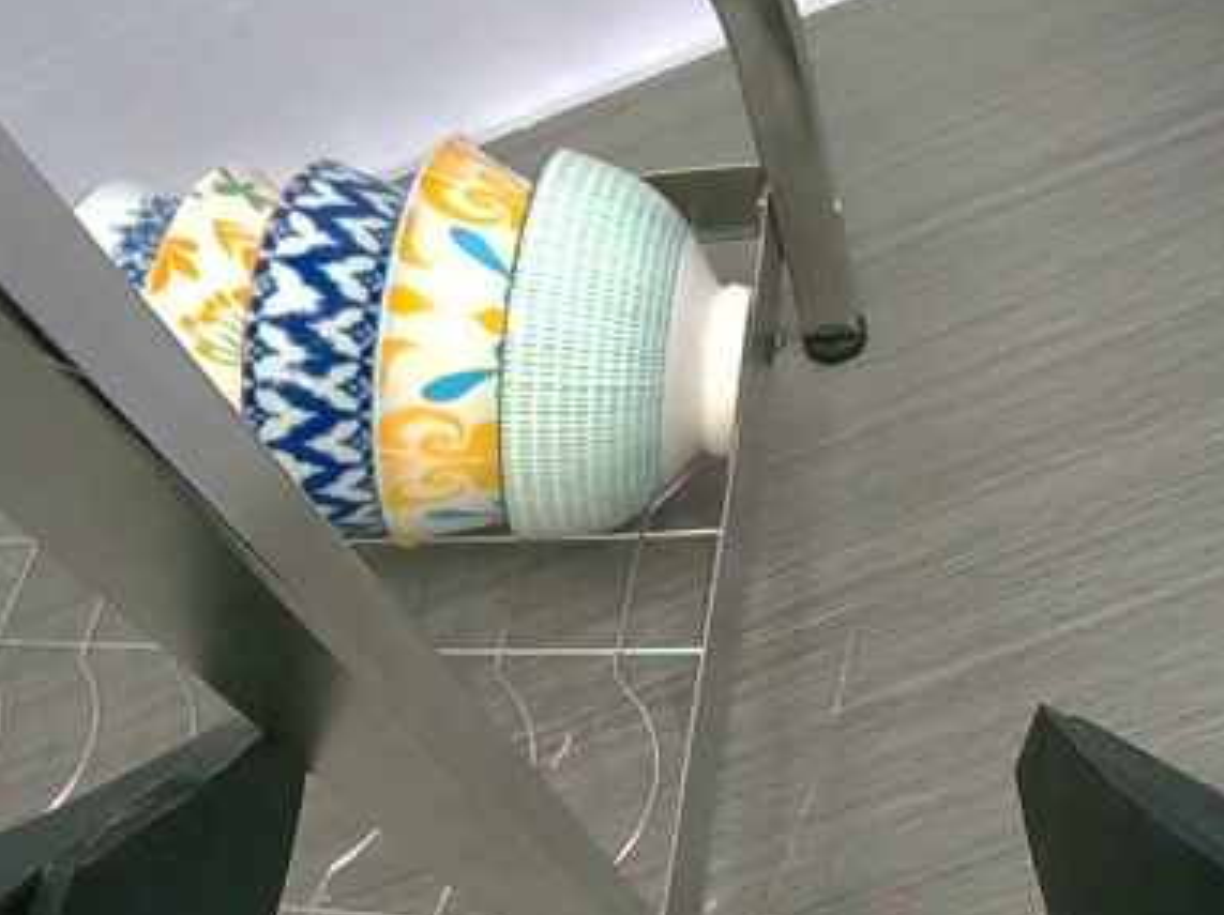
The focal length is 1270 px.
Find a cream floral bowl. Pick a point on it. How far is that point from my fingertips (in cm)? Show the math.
Where the fingertips would meet: pixel (655, 744), depth ≈ 14.9 cm
Cream floral bowl: pixel (467, 210), depth ≈ 33.2 cm
Ahead = object depth - fingertip depth = 33.2 - 14.9 = 18.3 cm
Right of the fingertips ≈ -5.2 cm
Down from the fingertips ≈ -11.8 cm
Total distance = √(ahead² + right² + down²) = √(18.3² + (-5.2)² + (-11.8)²) = 22.4 cm
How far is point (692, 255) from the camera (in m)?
0.340
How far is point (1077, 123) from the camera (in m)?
0.478
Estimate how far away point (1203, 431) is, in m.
0.397
